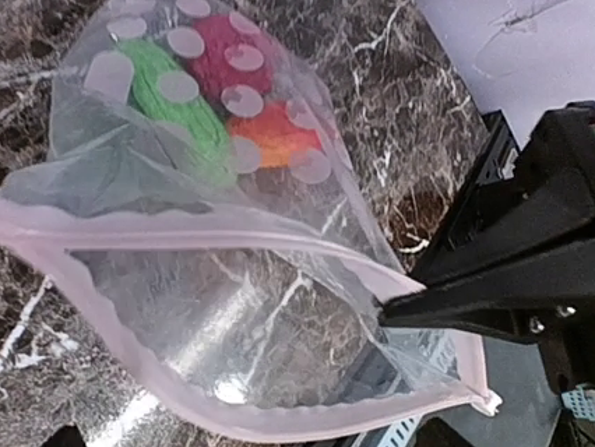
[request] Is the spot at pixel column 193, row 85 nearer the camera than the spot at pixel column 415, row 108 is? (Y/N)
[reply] Y
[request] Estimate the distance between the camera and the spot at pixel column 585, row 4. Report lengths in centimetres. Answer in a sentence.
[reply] From the viewpoint of this photo, the spot at pixel column 585, row 4 is 54.7 cm away.
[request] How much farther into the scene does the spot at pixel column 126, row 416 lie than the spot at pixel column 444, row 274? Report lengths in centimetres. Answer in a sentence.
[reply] From the camera, the spot at pixel column 126, row 416 is more distant than the spot at pixel column 444, row 274 by 14.8 cm.
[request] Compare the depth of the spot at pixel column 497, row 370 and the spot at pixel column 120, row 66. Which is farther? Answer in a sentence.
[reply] Of the two, the spot at pixel column 497, row 370 and the spot at pixel column 120, row 66, the farther is the spot at pixel column 497, row 370.
